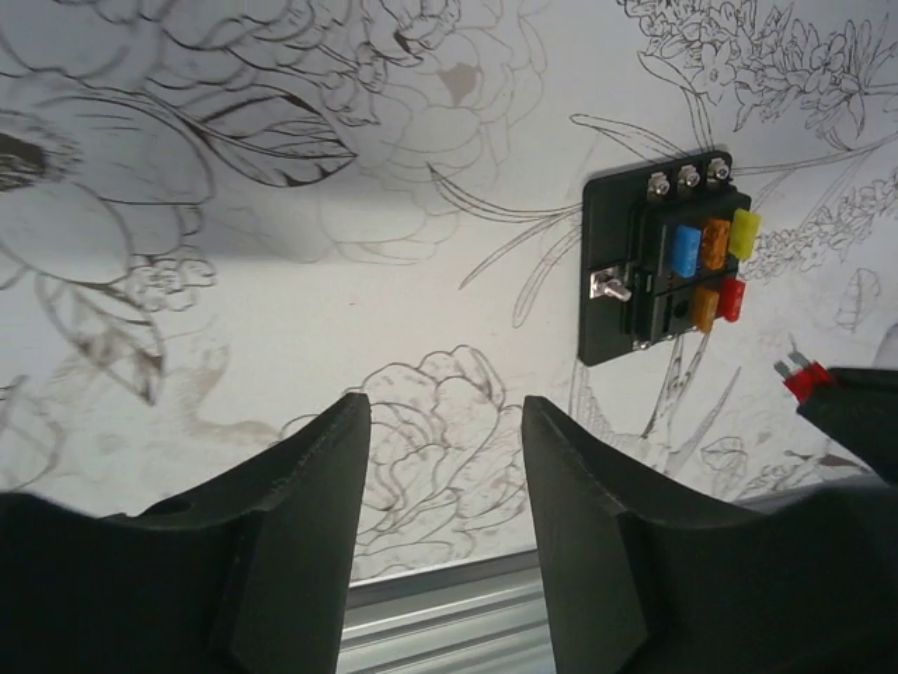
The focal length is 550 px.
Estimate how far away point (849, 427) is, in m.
0.183
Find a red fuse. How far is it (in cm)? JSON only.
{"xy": [731, 288], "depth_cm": 23.3}
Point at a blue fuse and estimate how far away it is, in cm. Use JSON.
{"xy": [688, 238], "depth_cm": 20.7}
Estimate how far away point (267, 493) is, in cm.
8.1
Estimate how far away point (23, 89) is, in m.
0.134
